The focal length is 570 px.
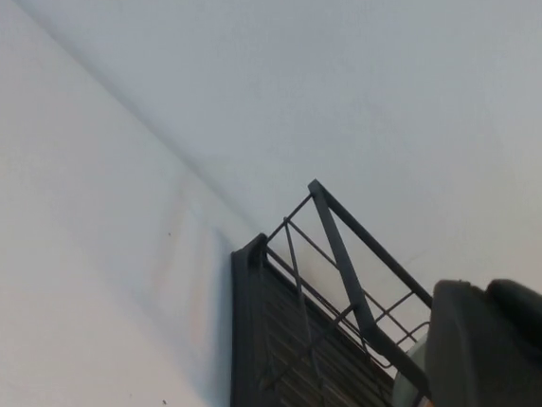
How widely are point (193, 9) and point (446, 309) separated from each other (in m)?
0.58

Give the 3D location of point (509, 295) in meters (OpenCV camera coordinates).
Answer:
(0.045, 0.017, 0.110)

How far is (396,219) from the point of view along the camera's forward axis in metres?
0.71

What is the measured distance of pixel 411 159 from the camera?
685 millimetres

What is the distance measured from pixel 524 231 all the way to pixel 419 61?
25.8cm

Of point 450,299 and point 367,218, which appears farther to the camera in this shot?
point 367,218

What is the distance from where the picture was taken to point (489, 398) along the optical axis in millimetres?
80

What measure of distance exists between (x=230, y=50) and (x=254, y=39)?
2.9cm

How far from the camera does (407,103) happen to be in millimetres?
660

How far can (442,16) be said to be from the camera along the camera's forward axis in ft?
2.03

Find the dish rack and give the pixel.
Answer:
[316, 327]

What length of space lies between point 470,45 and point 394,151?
0.14 meters

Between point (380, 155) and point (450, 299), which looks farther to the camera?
point (380, 155)

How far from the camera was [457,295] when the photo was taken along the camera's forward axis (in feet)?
0.37

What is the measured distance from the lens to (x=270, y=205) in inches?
27.94

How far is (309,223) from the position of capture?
721 millimetres

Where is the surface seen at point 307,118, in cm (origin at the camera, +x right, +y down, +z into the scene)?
(4.2, -9.9, 67.0)
